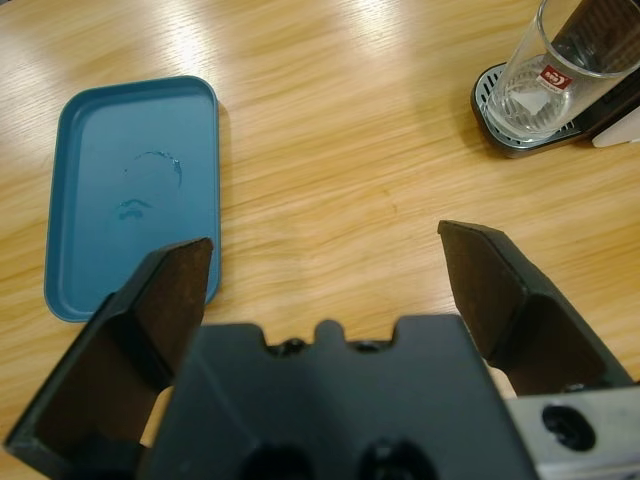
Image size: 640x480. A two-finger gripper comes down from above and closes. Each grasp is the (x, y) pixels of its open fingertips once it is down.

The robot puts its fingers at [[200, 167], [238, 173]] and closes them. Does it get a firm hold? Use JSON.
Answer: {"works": true}

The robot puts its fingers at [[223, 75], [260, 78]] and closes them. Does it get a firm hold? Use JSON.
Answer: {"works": false, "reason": "misses"}

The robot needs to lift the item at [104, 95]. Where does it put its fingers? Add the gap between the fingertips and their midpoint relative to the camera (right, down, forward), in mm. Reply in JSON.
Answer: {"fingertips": [[49, 153], [81, 152]], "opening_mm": 39, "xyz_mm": [-272, -111, 304]}

